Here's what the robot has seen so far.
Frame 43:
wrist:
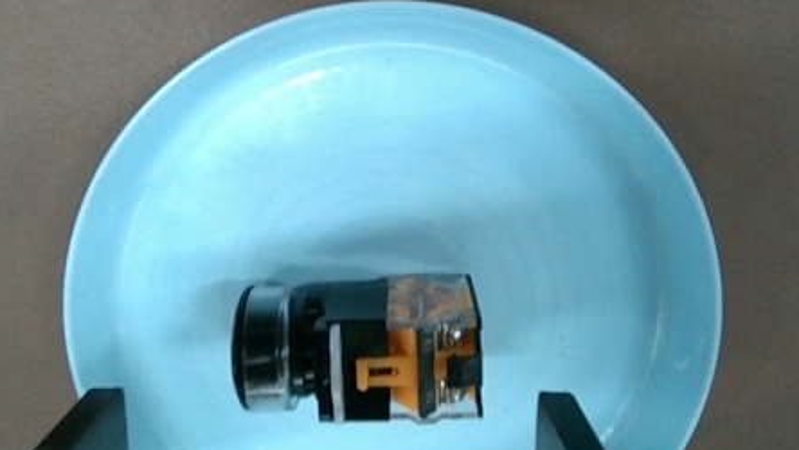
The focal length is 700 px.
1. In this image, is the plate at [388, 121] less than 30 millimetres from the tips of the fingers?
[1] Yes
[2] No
2
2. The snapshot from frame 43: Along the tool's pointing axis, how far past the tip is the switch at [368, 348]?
17 millimetres
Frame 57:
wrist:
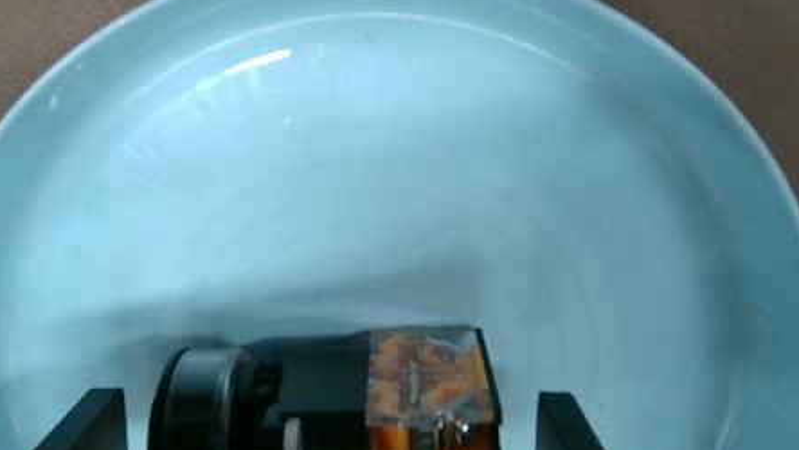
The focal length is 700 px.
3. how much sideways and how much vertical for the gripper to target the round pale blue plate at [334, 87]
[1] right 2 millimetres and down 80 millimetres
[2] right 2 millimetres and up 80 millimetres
2
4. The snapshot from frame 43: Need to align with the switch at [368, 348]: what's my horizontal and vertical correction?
right 9 millimetres and up 14 millimetres
